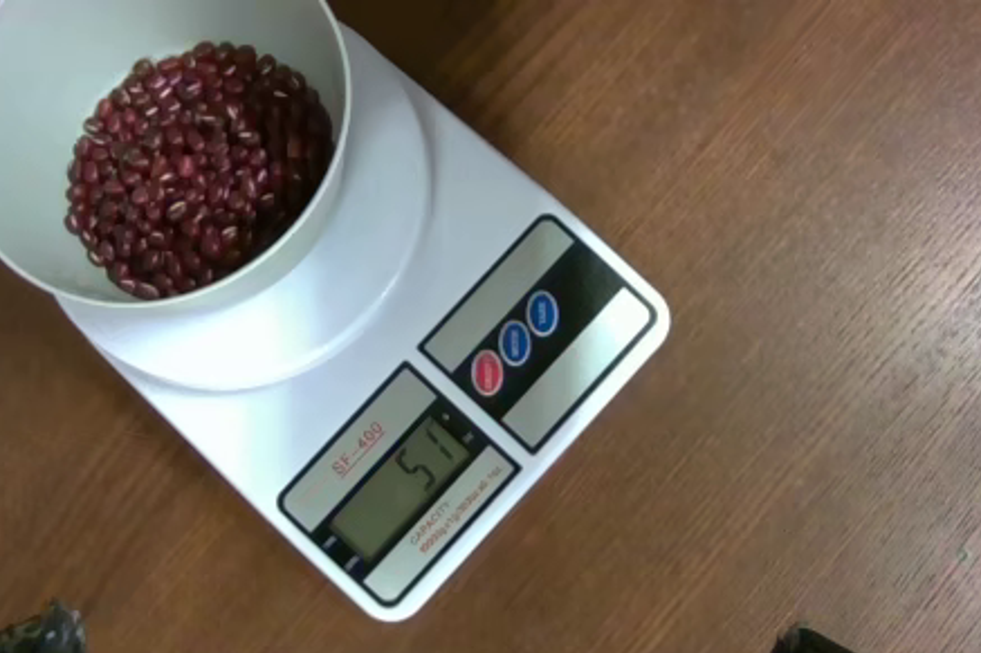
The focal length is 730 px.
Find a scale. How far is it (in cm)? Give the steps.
Pixel: (382, 393)
Edges: (223, 473), (512, 163)
Size in the image = √((512 − 223)² + (473 − 163)²) = 424 px
Physical size ≈ 15.1 cm
Distance = focal length × physical size / size in the image = 730 × 15.1 / 424 = 26.0 cm
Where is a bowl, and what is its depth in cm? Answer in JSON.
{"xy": [54, 52], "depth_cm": 22.1}
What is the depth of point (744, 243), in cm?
27.6
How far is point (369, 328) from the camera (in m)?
0.26
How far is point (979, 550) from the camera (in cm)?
25.4
